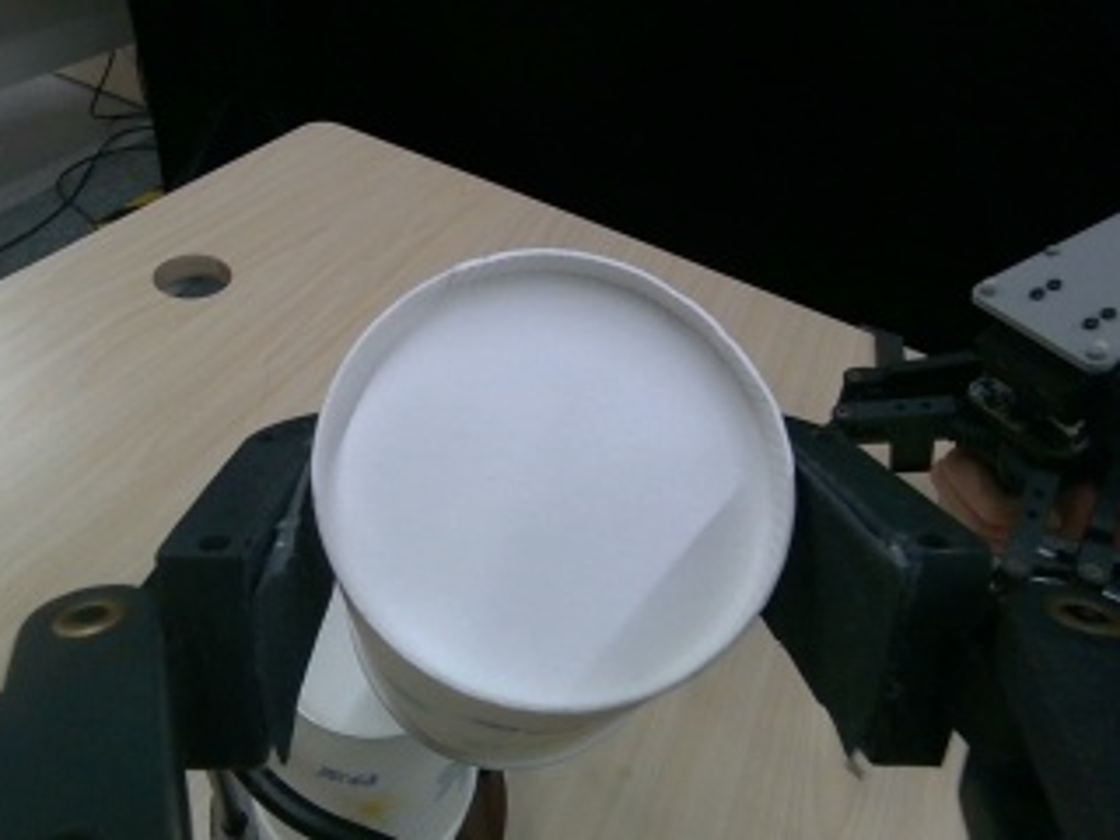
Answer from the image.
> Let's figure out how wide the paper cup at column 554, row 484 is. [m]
0.05 m
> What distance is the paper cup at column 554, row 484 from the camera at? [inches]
3 in
